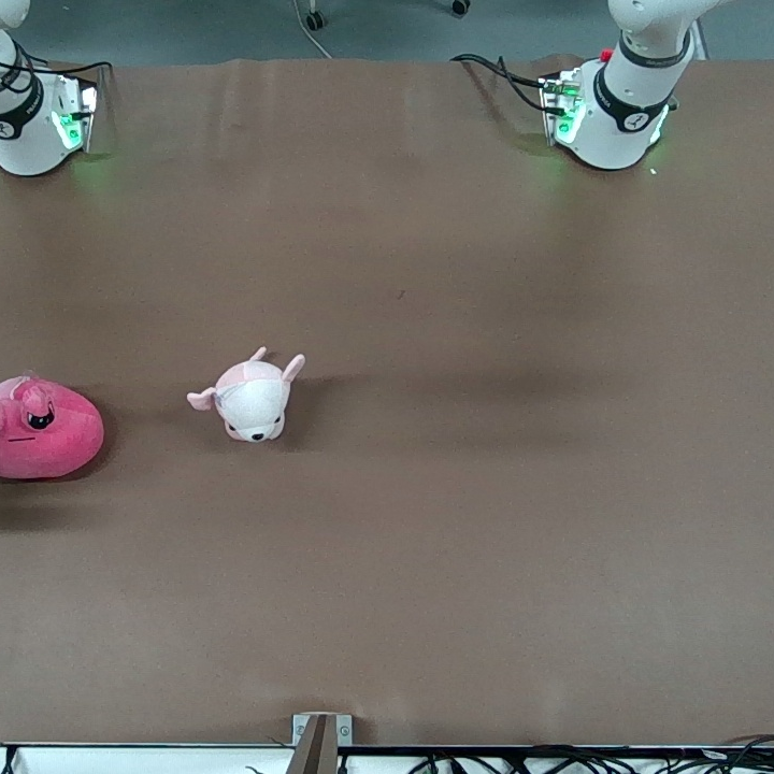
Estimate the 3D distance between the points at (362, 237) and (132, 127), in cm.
49.0
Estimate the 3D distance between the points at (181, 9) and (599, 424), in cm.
219.1
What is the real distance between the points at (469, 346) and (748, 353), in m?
0.452
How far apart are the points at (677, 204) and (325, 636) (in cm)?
95.1
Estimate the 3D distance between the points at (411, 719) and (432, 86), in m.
1.096
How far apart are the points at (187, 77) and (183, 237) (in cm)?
35.5
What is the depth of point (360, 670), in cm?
98.6
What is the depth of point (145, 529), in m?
1.062
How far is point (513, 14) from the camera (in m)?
2.481
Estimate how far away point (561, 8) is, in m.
2.489
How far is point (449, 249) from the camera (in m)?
1.227
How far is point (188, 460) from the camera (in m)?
1.099
